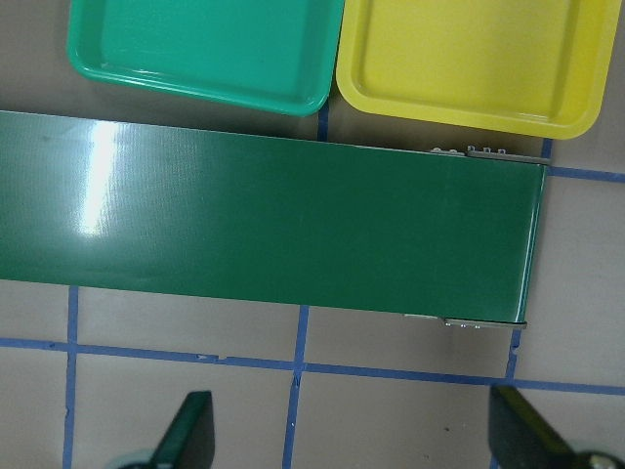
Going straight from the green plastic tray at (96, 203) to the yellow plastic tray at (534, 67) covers 44.8cm.
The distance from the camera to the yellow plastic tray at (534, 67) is 46.3cm.
